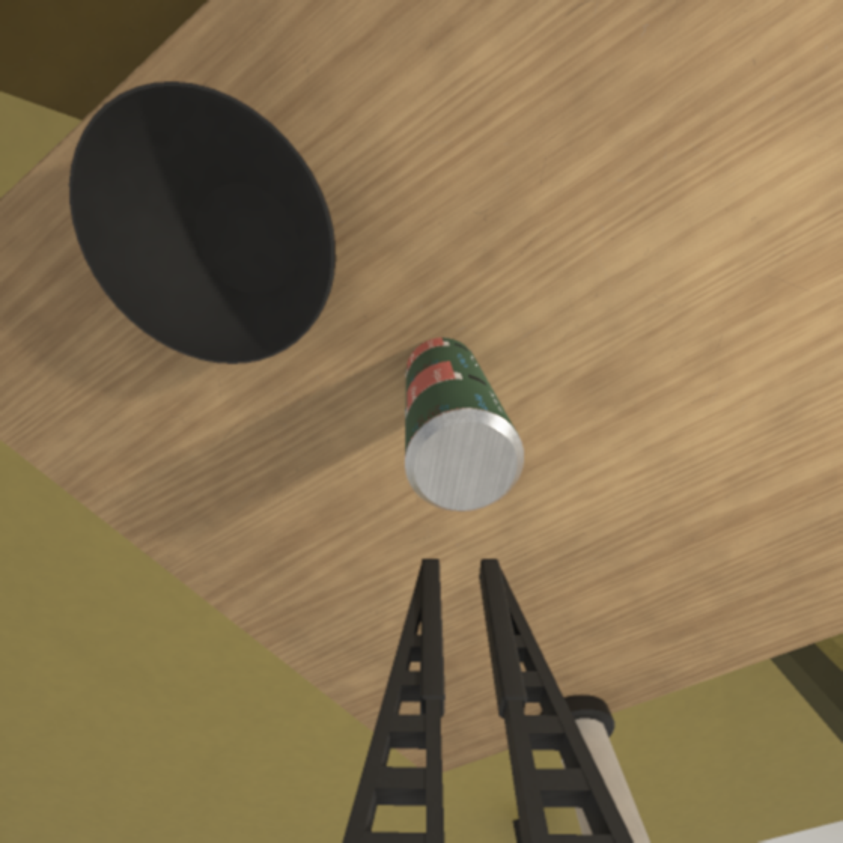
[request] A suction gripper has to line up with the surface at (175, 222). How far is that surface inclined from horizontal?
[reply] About 44°
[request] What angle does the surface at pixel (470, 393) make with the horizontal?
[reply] About 90°
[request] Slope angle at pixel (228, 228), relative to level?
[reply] About 0°
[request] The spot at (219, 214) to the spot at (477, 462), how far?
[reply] About 0.219 meters
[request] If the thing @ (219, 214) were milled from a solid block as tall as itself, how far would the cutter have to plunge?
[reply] About 0.055 meters
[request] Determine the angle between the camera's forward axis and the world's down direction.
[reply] About 26°
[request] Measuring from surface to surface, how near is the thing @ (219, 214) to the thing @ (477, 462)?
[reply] About 0.063 meters
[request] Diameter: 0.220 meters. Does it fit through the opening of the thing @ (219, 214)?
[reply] No
